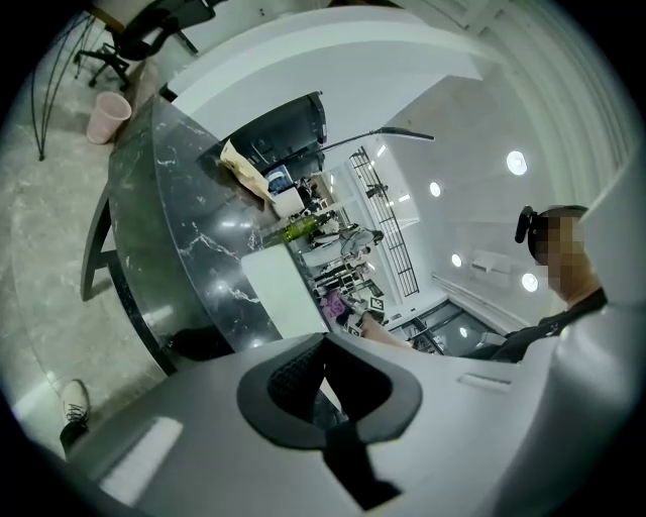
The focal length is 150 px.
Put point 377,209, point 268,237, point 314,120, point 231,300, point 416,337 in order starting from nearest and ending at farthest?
point 231,300 < point 268,237 < point 314,120 < point 416,337 < point 377,209

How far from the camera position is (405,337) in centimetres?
471.4

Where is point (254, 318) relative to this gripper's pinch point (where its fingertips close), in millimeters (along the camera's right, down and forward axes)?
(-93, 24, 71)

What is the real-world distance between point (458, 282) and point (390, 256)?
296.5 cm

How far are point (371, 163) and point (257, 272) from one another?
6.560 m

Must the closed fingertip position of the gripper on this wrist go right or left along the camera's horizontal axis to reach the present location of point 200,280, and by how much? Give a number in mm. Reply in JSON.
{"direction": "left", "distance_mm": 124}

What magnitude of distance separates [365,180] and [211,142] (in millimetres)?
6275

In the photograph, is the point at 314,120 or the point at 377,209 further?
the point at 377,209

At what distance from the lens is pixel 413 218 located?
558.3 cm

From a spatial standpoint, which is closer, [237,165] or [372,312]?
[237,165]

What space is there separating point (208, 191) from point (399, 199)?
657.5 cm

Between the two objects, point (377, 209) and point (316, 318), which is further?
point (377, 209)

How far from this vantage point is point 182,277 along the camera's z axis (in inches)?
4.42

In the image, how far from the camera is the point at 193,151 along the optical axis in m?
0.161

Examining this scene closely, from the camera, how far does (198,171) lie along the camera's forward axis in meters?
0.167

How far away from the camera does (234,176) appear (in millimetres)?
281

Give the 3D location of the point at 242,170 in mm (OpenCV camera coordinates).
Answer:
(-161, -185, 271)

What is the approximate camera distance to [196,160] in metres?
0.167

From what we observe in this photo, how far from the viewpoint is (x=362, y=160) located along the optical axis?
17.220 ft

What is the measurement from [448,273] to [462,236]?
1889mm

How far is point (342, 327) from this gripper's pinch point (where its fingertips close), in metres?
0.440

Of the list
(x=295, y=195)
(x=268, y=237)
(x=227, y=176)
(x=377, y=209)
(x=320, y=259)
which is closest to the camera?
(x=227, y=176)

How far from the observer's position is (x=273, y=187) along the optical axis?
48.2cm

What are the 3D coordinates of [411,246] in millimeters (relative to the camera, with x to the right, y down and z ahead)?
(3742, -504, 5754)

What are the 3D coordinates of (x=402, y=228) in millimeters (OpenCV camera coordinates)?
(3282, -1223, 5655)

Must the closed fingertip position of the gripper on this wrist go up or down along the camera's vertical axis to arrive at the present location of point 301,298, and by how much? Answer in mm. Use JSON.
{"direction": "down", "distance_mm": 59}

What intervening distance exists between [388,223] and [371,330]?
19.940ft
